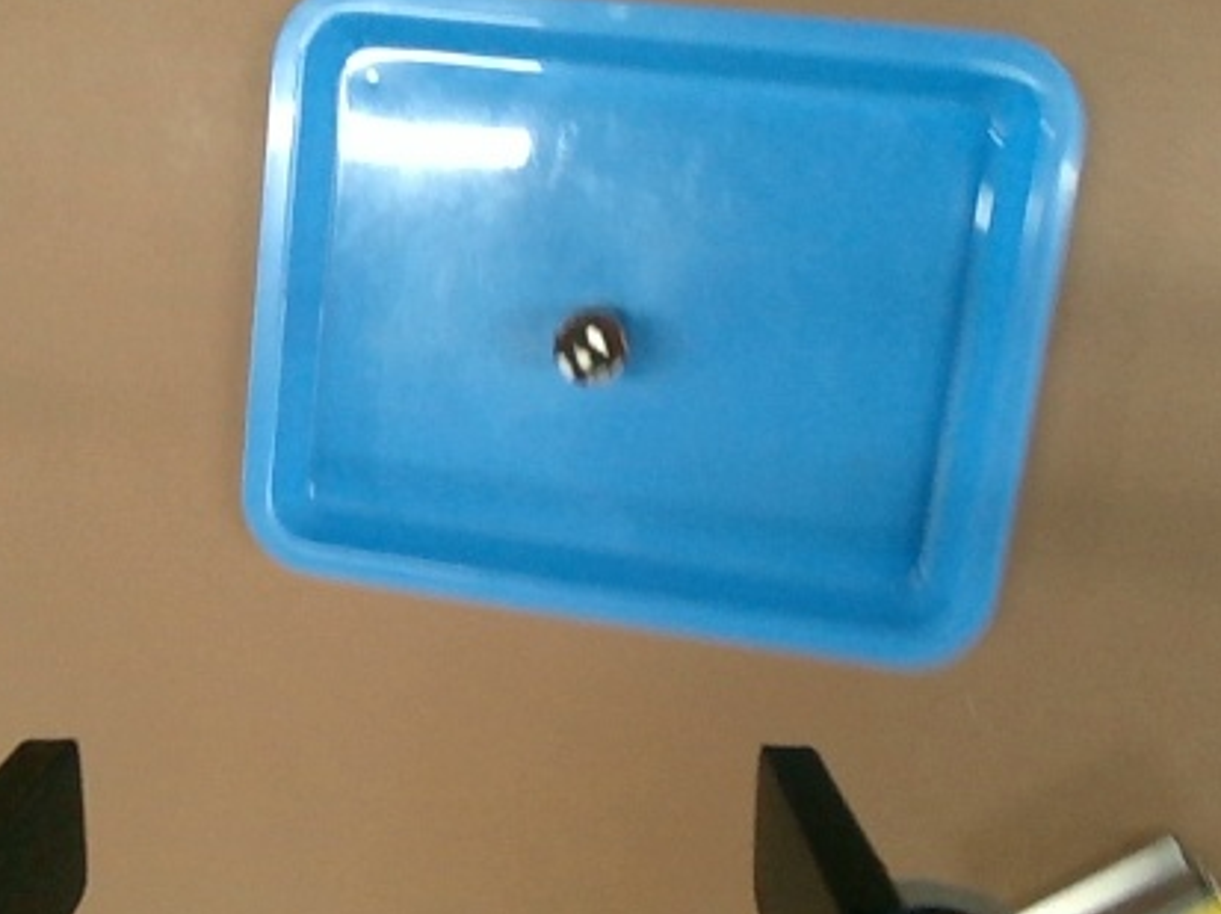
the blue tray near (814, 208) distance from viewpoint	49.8cm.
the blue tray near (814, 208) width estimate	33.5cm.
